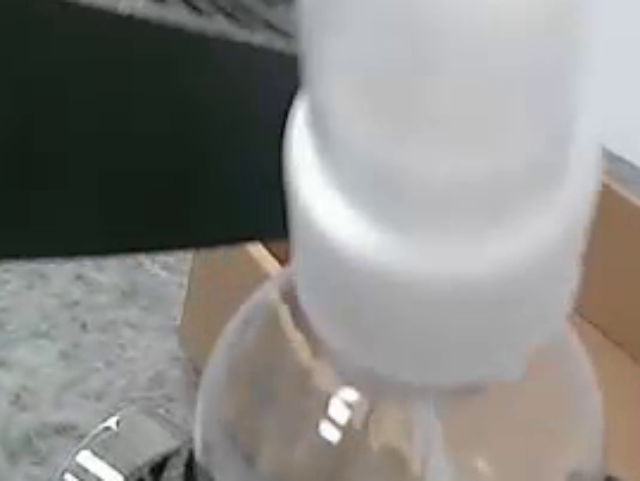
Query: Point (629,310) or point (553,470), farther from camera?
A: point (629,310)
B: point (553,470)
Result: A
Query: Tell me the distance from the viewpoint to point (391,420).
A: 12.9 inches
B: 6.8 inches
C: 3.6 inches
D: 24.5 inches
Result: C
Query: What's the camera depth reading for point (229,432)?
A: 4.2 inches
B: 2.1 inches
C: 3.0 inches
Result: A
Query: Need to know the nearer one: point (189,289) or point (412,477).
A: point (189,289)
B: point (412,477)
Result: B
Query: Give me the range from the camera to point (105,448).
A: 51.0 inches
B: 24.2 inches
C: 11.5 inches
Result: C
